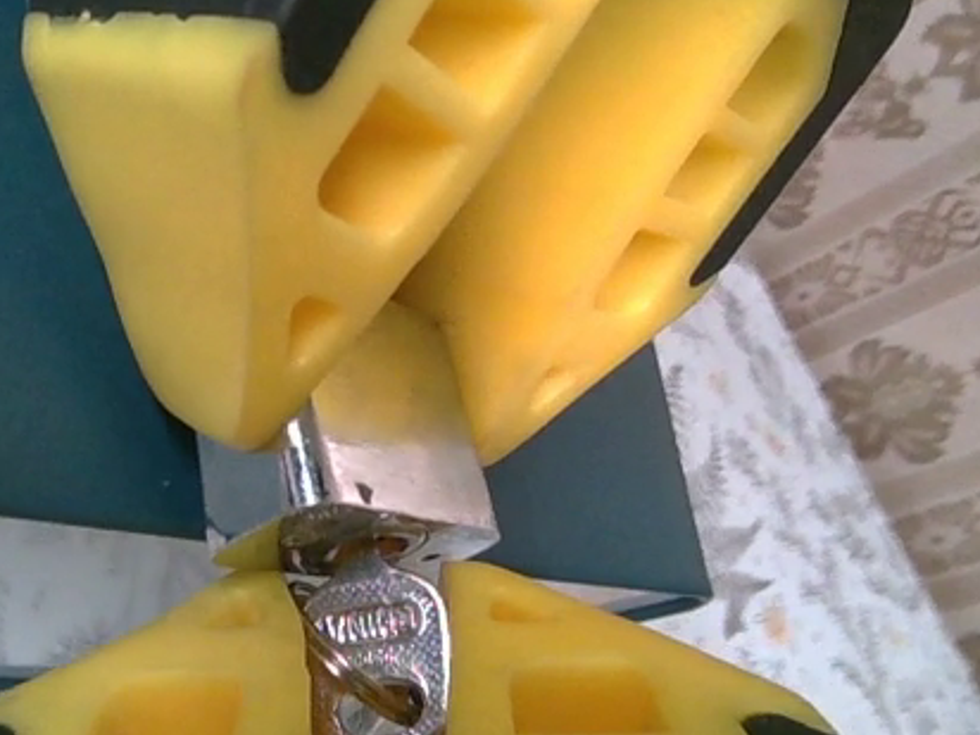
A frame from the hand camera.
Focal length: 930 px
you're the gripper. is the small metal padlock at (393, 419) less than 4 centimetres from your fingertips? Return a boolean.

True

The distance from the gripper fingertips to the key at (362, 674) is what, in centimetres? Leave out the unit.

1.6

